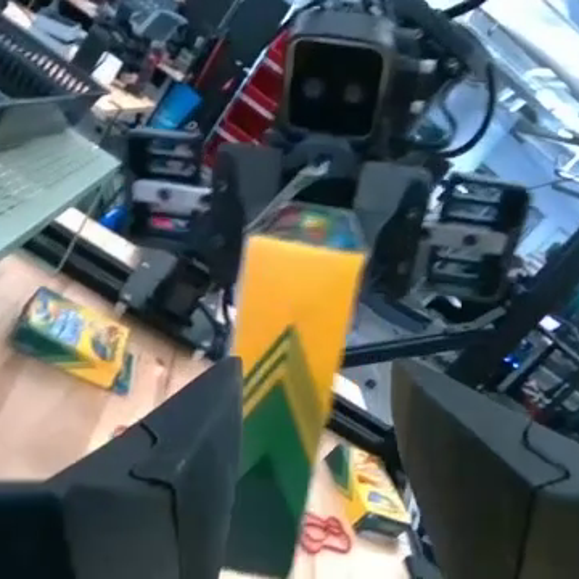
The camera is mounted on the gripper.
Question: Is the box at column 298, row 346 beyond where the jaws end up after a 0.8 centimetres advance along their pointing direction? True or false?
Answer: True

